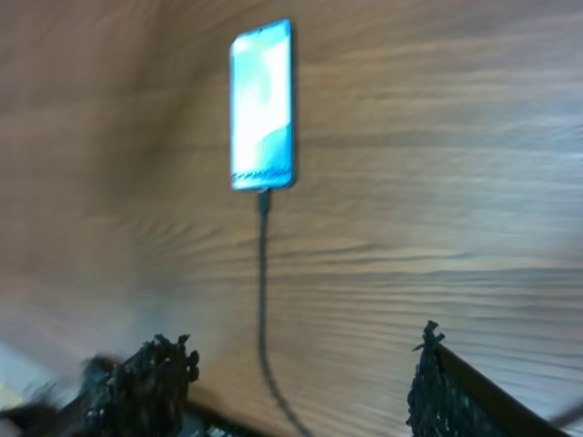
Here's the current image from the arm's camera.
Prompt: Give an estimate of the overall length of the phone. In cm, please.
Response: 15.8

